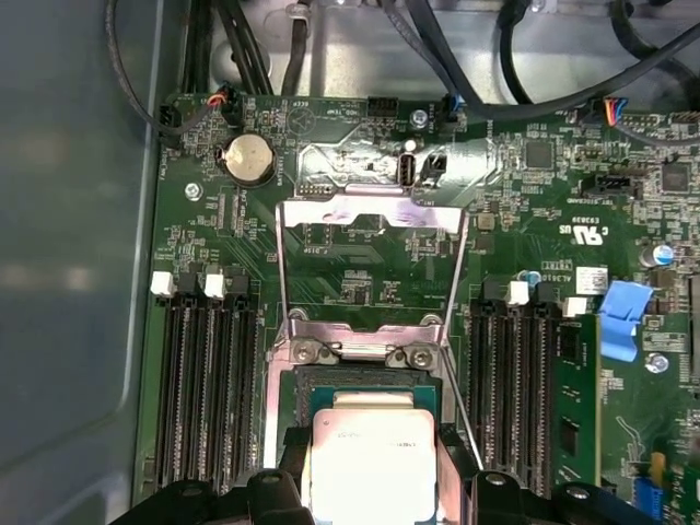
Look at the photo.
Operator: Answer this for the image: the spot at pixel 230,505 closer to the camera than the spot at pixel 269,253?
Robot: Yes
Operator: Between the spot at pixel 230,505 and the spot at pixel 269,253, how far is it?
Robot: Roughly 10.2cm.
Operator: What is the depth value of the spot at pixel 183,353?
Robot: It's about 17.5cm away.
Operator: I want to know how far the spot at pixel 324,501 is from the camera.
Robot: Its depth is about 14.6cm.
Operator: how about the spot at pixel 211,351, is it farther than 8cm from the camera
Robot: Yes
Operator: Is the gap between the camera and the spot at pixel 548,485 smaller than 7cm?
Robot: No
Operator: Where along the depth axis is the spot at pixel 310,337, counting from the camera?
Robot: Close to 17.0cm.
